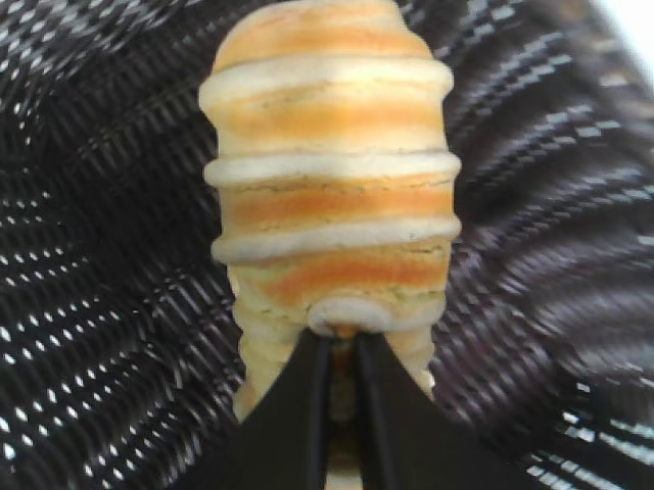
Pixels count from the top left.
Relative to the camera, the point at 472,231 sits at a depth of 0.240 meters.
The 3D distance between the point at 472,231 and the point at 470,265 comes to 0.016 meters.
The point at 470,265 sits 0.240 meters from the camera.
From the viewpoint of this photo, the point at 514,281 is 0.242 meters away.
